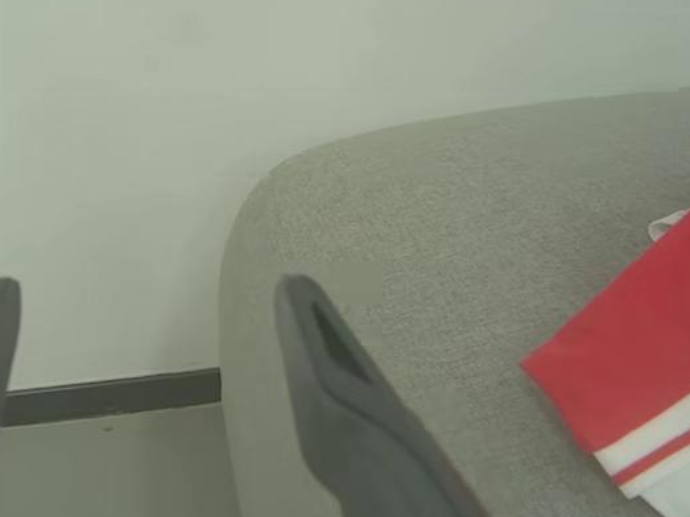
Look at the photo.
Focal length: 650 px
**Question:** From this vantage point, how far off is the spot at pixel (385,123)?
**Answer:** Looks like 556 millimeters.

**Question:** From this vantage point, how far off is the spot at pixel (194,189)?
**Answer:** Looks like 547 millimeters.

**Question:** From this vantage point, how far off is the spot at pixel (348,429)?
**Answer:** Looks like 86 millimeters.

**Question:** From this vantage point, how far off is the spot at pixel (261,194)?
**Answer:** Looks like 454 millimeters.

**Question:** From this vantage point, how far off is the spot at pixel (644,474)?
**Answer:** Looks like 223 millimeters.

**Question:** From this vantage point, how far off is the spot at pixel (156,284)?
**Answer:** Looks like 594 millimeters.

